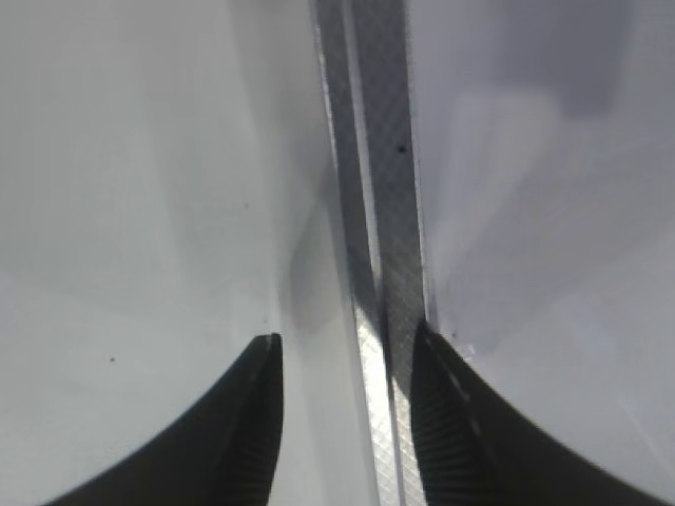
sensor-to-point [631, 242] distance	12.8 cm
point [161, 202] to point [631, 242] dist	11.5 cm
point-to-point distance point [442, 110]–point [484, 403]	6.2 cm
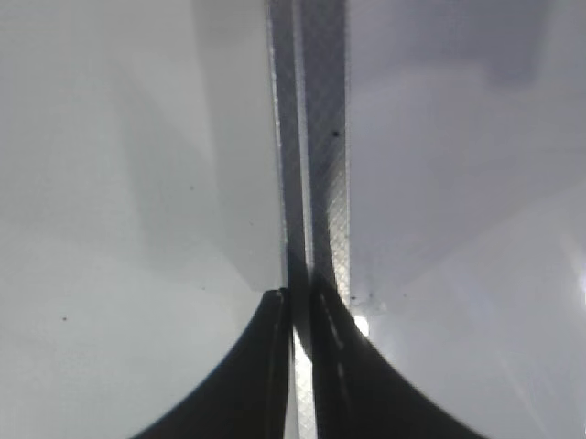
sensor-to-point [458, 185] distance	12.6 cm
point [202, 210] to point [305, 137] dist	3.5 cm
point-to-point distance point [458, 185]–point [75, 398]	13.4 cm
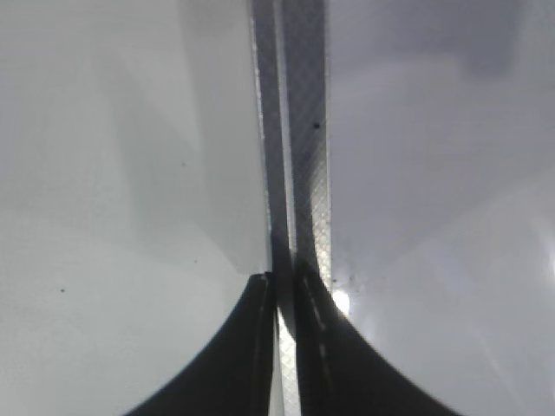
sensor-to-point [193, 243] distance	13.0 cm
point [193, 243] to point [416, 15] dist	8.8 cm
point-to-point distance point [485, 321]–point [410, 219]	5.0 cm
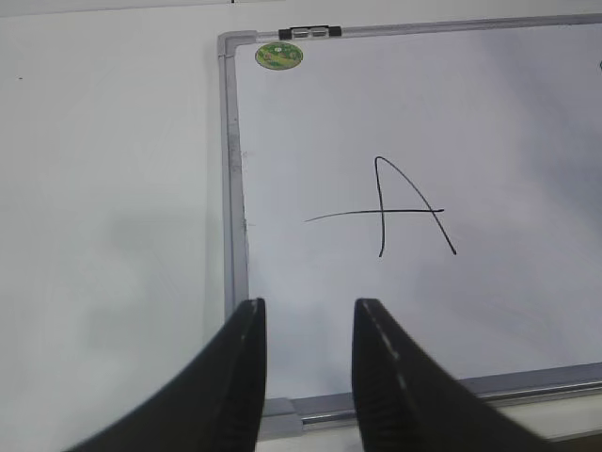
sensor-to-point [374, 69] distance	57.3 cm
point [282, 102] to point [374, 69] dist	13.4 cm
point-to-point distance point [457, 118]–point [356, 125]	11.5 cm
